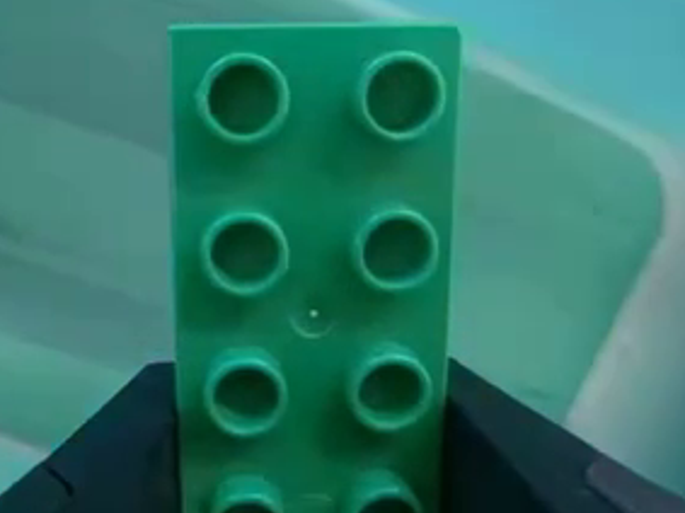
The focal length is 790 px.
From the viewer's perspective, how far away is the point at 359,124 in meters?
0.085

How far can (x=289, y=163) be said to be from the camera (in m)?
0.085

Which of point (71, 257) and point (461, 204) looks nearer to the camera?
point (71, 257)

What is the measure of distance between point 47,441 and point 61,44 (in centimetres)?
8.1

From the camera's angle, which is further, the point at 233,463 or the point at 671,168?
the point at 671,168

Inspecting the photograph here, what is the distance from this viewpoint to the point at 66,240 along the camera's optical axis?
0.496 ft

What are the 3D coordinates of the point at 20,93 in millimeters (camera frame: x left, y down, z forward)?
(61, -31, 143)

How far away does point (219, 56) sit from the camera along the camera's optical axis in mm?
82

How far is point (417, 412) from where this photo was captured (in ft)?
0.296

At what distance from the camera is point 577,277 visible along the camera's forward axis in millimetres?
188

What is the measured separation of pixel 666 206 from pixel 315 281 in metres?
0.129

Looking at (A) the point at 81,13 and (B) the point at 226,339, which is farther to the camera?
(A) the point at 81,13

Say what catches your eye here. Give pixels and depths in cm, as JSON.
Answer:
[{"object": "green block", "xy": [315, 308], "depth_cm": 8.8}]

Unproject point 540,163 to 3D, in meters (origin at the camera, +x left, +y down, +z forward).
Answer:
(-0.042, -0.020, 0.180)

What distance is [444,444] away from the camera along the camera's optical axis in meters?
0.090

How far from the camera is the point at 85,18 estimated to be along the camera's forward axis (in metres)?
0.144

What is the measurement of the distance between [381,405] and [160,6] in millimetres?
95

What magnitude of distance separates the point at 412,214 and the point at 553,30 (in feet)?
0.342
